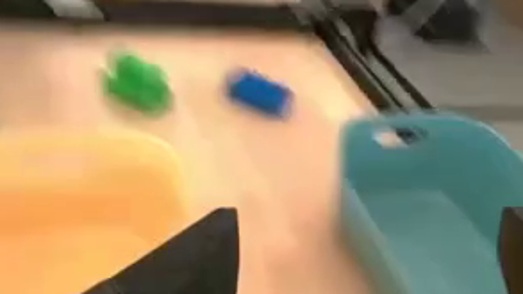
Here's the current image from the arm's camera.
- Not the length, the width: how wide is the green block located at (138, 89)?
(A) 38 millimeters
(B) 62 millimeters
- (B)
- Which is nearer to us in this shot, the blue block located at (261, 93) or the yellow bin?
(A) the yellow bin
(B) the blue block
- (A)
